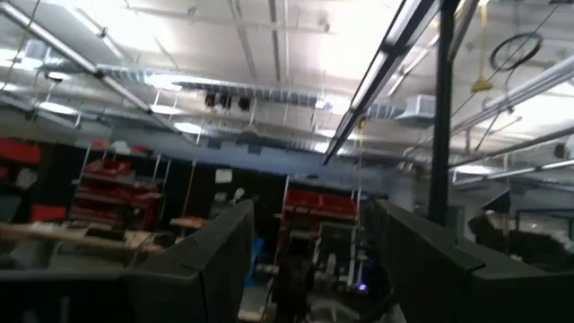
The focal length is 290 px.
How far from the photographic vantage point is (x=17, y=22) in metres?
2.790

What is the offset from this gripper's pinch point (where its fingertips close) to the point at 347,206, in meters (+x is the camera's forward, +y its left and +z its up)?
(4.548, -0.920, -0.663)

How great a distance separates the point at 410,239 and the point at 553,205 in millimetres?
6002

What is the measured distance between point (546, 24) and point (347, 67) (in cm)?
161.5

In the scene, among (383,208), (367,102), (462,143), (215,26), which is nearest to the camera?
(383,208)

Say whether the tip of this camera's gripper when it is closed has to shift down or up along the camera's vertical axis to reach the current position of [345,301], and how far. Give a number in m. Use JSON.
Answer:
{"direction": "down", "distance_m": 1.822}

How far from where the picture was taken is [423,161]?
4.788m

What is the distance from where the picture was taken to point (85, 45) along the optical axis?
3.341m

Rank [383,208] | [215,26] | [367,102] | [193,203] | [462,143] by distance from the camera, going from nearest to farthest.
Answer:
[383,208] → [215,26] → [367,102] → [462,143] → [193,203]

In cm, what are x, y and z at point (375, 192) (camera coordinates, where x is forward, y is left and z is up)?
(475.6, -140.6, -46.3)

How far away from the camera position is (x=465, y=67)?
8.651ft

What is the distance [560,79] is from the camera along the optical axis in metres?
2.442

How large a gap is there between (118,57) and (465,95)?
4.005 meters

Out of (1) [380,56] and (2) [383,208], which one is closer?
(2) [383,208]

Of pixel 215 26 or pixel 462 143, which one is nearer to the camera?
pixel 215 26

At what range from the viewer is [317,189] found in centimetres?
476.3

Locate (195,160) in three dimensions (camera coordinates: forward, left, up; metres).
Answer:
(5.016, 1.631, 0.070)

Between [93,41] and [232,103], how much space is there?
1.867 meters

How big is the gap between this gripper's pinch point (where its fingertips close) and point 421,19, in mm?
2116

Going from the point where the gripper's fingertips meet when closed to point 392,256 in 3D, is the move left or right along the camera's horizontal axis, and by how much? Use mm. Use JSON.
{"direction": "right", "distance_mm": 22}

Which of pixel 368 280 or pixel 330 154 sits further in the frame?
pixel 330 154

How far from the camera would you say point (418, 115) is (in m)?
3.488

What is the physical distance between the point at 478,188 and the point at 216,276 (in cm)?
585.3

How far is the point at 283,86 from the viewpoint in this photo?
11.929ft

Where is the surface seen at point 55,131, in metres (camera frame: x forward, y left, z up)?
(4.709, 3.841, 0.537)

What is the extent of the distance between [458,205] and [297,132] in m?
3.007

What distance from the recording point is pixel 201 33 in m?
2.935
